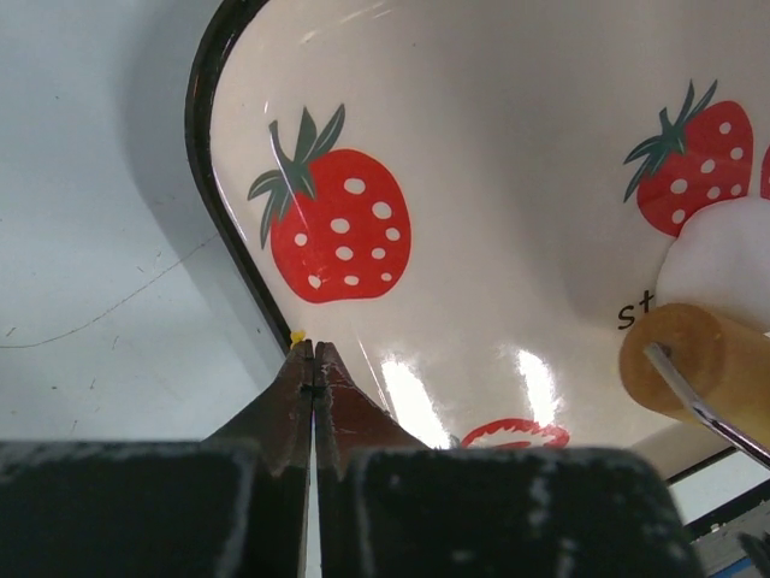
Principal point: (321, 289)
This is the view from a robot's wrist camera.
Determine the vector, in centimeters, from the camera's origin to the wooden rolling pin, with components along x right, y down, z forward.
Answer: (13.4, 2.8, 15.8)
